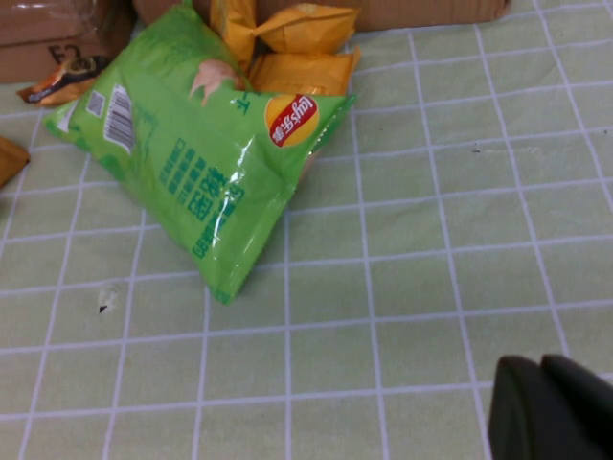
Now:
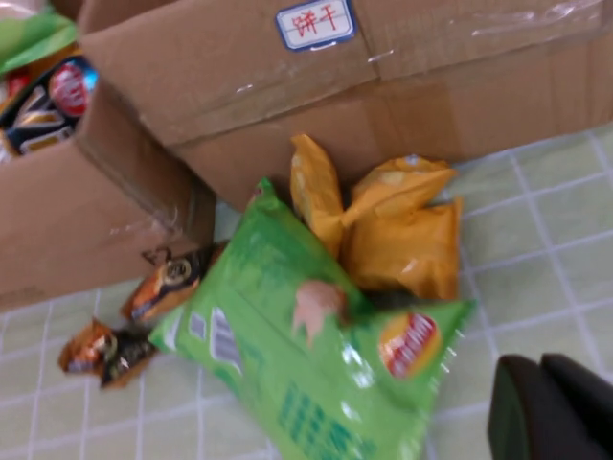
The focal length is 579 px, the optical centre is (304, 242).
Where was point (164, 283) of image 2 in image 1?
[67, 72]
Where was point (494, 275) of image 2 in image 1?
[373, 117]
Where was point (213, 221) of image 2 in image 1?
[126, 43]
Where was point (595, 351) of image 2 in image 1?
[439, 177]
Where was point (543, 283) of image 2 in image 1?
[411, 127]
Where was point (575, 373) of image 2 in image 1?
on the gripper
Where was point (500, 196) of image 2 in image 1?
[392, 62]
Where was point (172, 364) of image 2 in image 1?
[60, 153]
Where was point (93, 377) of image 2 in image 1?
out of view
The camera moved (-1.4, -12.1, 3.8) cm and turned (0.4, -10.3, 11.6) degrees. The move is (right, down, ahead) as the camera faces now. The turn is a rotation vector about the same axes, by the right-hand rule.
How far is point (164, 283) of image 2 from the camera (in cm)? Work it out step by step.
Match in image 1: (67, 72)
Lens distortion: small
Corrected for the turn = (67, 72) rotated by (-0.4, 10.3, -11.6) degrees = (154, 124)
Disparity in y = 124 − 283 = -159 px
Pixels from centre = 124 − 242 = -118 px
Depth = (focal length × move down − pixels from centre × move ahead) ÷ disparity = (579 × (-12.1) − (-118) × 3.8) ÷ (-159) = (-7005.9 − (-448.4)) ÷ (-159) = -6557.5 ÷ (-159) = 41.2 cm
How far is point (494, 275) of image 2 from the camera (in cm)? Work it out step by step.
Match in image 1: (373, 117)
Lens distortion: small
Corrected for the turn = (373, 117) rotated by (-0.4, 10.3, -11.6) degrees = (454, 95)
Disparity in y = 95 − 275 = -180 px
Pixels from centre = 95 − 242 = -147 px
Depth = (focal length × move down − pixels from centre × move ahead) ÷ disparity = (579 × (-12.1) − (-147) × 3.8) ÷ (-180) = (-7005.9 − (-558.6)) ÷ (-180) = -6447.3 ÷ (-180) = 35.8 cm
